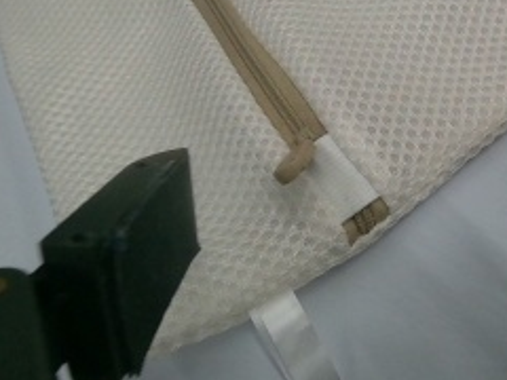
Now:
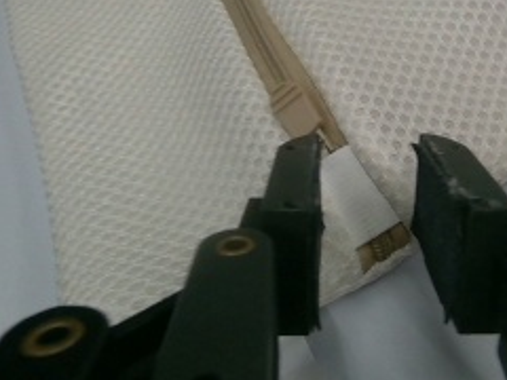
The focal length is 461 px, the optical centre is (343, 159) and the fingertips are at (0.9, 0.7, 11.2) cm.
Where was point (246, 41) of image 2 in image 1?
[228, 51]
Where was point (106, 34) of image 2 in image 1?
[97, 56]
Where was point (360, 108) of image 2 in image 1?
[336, 101]
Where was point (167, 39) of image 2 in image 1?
[155, 55]
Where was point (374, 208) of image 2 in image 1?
[355, 186]
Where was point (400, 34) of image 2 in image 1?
[367, 36]
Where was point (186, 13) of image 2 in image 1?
[172, 31]
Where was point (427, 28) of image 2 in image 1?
[391, 30]
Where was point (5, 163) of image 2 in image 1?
[7, 175]
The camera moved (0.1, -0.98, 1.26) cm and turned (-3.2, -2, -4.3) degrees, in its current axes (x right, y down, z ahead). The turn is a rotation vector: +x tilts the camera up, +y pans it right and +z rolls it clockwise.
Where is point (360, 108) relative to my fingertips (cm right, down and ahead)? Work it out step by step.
In image 1: (336, 101)
Lens distortion: small
Without the rotation = (336, 101) rotated by (3.2, 2, 4.3) degrees = (357, 75)
Disparity in y = 75 − 108 = -33 px
Pixels from centre = 75 − 159 = -84 px
Depth = (focal length × move down − pixels from centre × move ahead) / disparity = (461 × (-0.98) − (-84) × 1.26) / (-33) = (-451.78 − (-105.84)) / (-33) = -345.94 / (-33) = 10.5 cm
Right of the camera = (x − centre x) × depth / focal length = (360 − 343) × 10.5 / 461 = 0.4 cm
Down from the camera = (y − centre y) × depth / focal length = (108 − 159) × 10.5 / 461 = -1.2 cm
From the fingertips = (right, down, depth) − fingertips = (0.4, -1.2, 10.5) − (0.9, 0.7, 11.2) = (-0.5, -1.9, -0.7) cm
Between the fingers? no
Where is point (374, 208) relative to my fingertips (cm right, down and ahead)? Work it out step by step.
In image 1: (355, 186)
Lens distortion: small
Without the rotation = (355, 186) rotated by (3.2, 2, 4.3) degrees = (370, 162)
Disparity in y = 162 − 208 = -46 px
Pixels from centre = 162 − 159 = 3 px
Depth = (focal length × move down − pixels from centre × move ahead) / disparity = (461 × (-0.98) − 3 × 1.26) / (-46) = (-451.78 − 3.78) / (-46) = -455.56 / (-46) = 9.9 cm
Right of the camera = (x − centre x) × depth / focal length = (374 − 343) × 9.9 / 461 = 0.7 cm
Down from the camera = (y − centre y) × depth / focal length = (208 − 159) × 9.9 / 461 = 1.1 cm
From the fingertips = (right, down, depth) − fingertips = (0.7, 1.1, 9.9) − (0.9, 0.7, 11.2) = (-0.2, 0.4, -1.3) cm
Between the fingers? yes
